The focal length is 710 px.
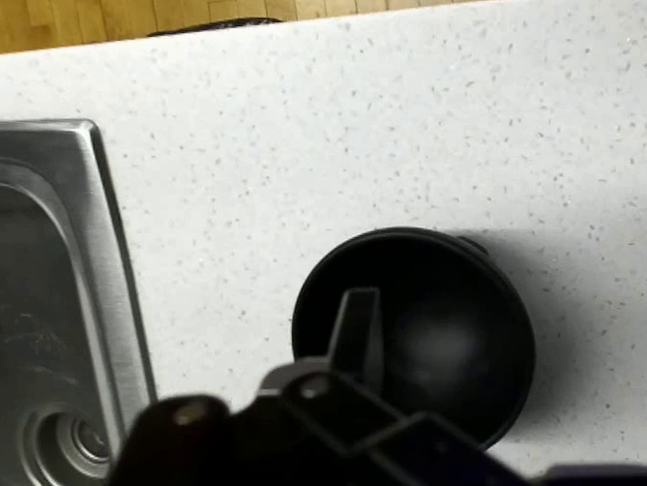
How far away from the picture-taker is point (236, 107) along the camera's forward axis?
42.6 centimetres

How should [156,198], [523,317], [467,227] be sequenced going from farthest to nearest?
[156,198], [467,227], [523,317]

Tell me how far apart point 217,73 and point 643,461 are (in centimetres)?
32.8

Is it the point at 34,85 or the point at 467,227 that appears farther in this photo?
the point at 34,85

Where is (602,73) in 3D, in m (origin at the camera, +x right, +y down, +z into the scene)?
(0.140, -0.086, 0.340)

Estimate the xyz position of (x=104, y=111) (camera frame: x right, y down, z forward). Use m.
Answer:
(-0.131, -0.080, 0.462)

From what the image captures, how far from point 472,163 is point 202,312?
0.648 ft

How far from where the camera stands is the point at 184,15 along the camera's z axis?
144.8cm

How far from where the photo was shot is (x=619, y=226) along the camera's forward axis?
353 mm

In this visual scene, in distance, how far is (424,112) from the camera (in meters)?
0.382

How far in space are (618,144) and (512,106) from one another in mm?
58

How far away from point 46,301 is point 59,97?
6.75 inches

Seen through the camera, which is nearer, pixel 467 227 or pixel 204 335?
pixel 467 227

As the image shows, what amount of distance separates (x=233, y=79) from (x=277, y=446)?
0.336 m

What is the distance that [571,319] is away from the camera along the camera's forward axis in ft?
1.226

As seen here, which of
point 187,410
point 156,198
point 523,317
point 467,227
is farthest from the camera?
point 156,198

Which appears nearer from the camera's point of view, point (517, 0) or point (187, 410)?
point (187, 410)

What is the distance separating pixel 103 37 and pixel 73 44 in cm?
7.7

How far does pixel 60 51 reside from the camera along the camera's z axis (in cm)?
46.5

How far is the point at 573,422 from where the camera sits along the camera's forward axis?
15.14 inches

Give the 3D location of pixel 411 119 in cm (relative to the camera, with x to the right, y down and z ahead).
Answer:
(4.8, -6.8, 38.5)

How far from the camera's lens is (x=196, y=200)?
0.450 metres

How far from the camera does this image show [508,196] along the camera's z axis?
37.3 centimetres
